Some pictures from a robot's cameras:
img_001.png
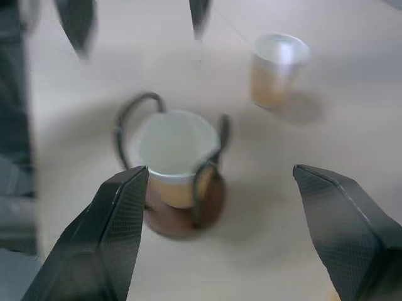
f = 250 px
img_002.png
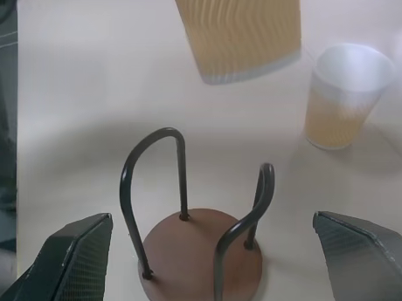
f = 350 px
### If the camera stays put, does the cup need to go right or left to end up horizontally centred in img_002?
Left

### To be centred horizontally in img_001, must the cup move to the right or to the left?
Left

